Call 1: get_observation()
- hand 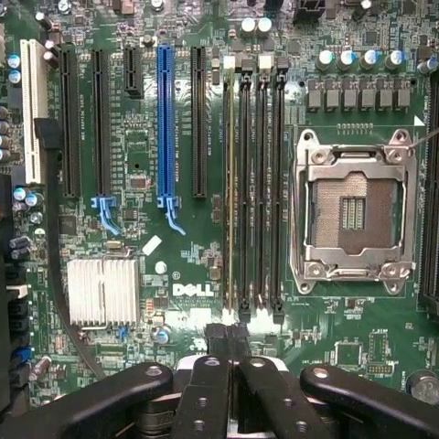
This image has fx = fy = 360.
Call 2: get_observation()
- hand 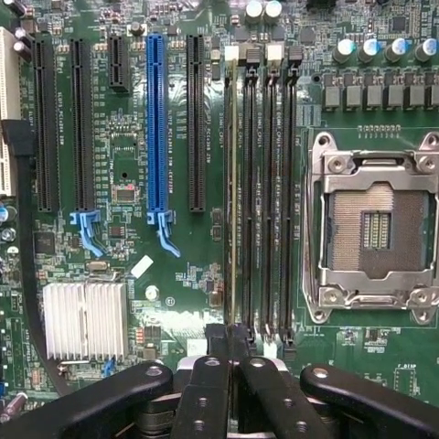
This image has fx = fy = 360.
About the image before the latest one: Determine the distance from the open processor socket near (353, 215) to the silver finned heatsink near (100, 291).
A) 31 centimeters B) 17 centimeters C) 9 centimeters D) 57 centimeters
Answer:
B
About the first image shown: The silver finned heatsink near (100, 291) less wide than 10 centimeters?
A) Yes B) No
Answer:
A
